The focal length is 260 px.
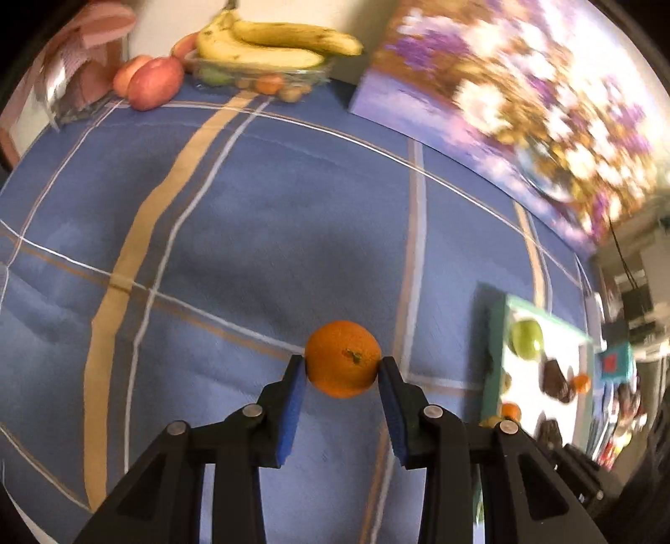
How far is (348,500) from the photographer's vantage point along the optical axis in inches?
5.86

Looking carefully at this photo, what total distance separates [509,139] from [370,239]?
0.273 m

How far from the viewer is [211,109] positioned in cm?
21.6

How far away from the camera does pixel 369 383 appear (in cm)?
11.8

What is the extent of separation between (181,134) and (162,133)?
0.092 feet

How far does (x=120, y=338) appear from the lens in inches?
5.30

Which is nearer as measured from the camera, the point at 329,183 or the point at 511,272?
the point at 329,183

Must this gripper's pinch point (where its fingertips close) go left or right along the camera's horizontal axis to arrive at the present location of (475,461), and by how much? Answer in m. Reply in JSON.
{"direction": "right", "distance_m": 0.046}

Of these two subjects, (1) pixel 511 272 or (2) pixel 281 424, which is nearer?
(2) pixel 281 424

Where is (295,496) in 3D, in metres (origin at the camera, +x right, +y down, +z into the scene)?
(-0.031, 0.145, 0.141)

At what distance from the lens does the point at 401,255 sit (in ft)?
0.727

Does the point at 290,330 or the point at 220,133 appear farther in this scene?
the point at 220,133

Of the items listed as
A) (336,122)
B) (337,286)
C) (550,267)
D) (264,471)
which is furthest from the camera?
(550,267)

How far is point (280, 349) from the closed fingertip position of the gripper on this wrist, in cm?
5.7

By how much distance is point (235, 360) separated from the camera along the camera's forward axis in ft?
0.524

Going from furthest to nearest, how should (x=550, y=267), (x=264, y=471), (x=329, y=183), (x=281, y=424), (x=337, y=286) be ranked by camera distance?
(x=550, y=267)
(x=329, y=183)
(x=337, y=286)
(x=264, y=471)
(x=281, y=424)

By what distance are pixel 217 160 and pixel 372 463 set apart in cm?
29.1

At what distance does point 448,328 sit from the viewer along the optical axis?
216mm

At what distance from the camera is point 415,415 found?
0.078m

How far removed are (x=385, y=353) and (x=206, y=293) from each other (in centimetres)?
14.1

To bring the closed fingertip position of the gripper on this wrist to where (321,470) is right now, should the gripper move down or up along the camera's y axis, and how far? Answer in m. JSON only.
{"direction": "down", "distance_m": 0.092}

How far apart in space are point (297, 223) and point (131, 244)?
142 mm

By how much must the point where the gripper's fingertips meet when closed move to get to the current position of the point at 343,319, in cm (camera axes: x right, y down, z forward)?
(0.4, -1.6, 6.0)

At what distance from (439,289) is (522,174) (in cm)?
27.0

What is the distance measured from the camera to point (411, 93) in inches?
9.32

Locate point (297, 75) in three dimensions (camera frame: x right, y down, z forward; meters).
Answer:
(-0.048, -0.255, 0.219)

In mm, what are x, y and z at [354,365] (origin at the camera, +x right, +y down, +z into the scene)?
(7, 33, 114)
